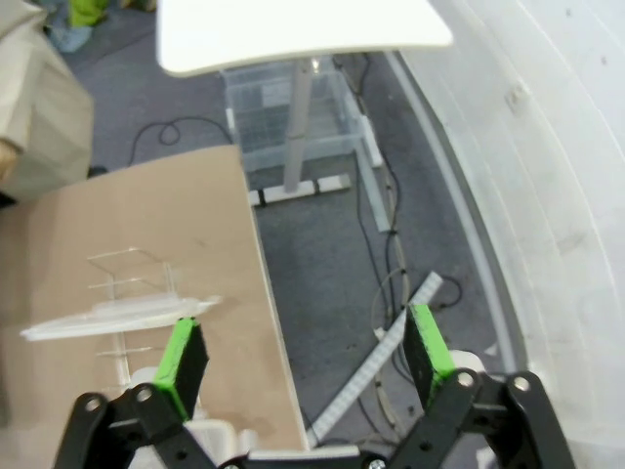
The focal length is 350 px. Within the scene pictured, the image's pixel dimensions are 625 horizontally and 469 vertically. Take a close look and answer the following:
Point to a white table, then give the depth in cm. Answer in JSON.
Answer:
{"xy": [292, 30], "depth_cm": 58.9}

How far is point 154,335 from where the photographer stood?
0.414 meters

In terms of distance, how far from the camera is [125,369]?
0.399 metres

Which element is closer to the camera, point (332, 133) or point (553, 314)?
point (553, 314)

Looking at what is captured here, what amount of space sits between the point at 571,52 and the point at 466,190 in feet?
2.765

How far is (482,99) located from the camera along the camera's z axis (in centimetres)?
122.6

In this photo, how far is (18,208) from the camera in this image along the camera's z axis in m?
0.442

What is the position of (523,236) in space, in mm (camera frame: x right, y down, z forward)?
(815, -18, 1205)

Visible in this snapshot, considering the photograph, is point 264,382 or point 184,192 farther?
point 184,192

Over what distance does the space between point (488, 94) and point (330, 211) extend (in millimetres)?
802

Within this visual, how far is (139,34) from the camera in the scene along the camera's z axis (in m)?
1.673

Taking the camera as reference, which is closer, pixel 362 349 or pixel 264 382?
pixel 264 382

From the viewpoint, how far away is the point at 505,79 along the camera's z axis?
1.060 meters

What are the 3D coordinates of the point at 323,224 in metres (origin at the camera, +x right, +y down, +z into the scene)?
(0.045, -0.070, 1.433)

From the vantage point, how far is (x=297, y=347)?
128.6cm

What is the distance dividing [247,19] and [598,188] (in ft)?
3.379

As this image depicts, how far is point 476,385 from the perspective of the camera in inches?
3.38

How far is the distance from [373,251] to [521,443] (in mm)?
1357
